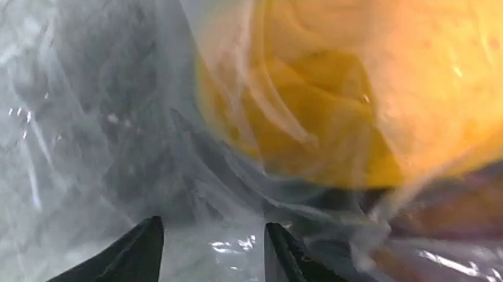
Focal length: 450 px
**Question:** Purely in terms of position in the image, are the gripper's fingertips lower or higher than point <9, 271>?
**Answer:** higher

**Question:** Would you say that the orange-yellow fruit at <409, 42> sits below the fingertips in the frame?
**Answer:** no

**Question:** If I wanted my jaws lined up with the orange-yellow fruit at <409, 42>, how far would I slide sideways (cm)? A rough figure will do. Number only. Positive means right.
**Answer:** +5

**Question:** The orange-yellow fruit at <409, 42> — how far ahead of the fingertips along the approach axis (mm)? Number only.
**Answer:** 6

